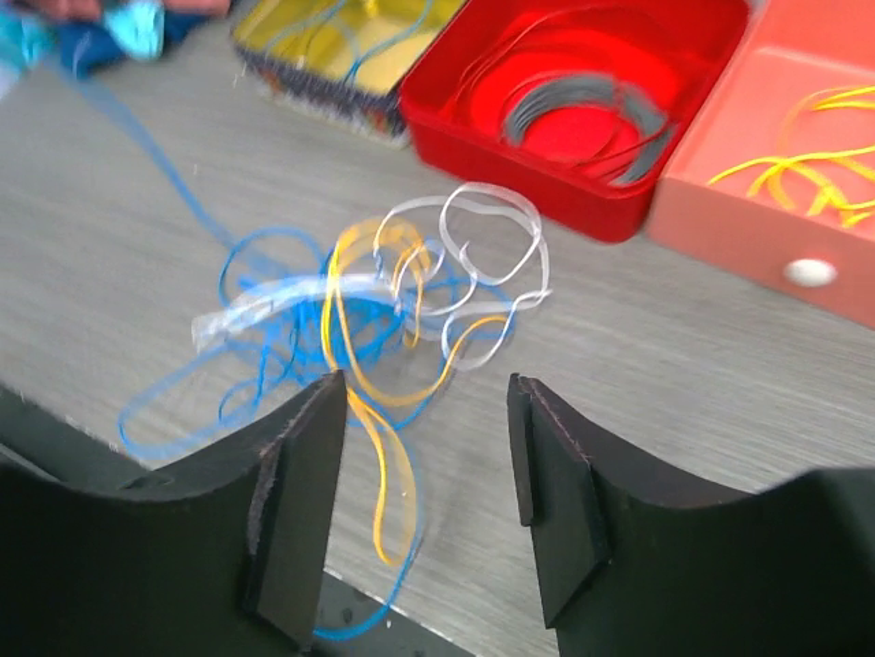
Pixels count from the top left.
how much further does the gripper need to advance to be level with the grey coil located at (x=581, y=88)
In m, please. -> About 0.318 meters along the axis.
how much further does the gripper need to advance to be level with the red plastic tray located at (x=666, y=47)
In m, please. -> About 0.346 meters along the axis.
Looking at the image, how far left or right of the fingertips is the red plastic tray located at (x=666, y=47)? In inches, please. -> 6.9 inches right, approximately.
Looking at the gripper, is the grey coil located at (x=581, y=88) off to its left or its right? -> Pretty sure it's right.
